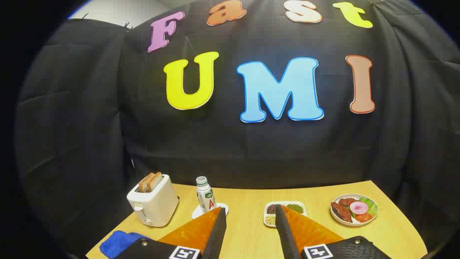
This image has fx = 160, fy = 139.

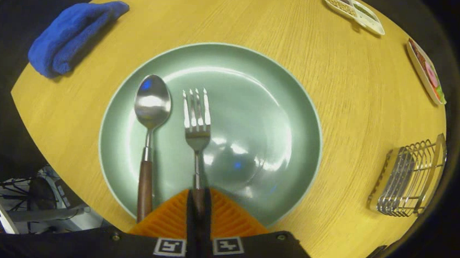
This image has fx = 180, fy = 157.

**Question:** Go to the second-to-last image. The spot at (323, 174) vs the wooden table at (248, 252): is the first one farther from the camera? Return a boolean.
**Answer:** true

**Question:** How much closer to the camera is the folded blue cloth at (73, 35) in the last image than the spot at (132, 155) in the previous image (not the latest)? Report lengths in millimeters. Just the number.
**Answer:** 800

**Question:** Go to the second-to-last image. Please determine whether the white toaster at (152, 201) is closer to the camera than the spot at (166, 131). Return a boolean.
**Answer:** true

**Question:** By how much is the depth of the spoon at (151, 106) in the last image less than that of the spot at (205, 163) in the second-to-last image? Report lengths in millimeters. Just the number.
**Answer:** 650

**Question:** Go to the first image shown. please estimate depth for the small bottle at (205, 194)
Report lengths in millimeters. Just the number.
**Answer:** 528

